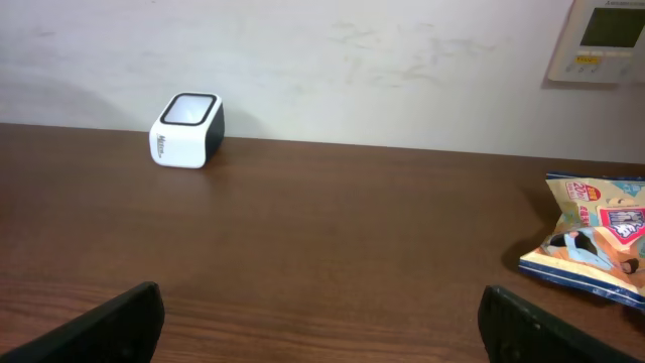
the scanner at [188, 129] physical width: 4.7 inches.
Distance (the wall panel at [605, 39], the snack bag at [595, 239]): 14.7 inches.
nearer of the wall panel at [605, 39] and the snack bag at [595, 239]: The snack bag.
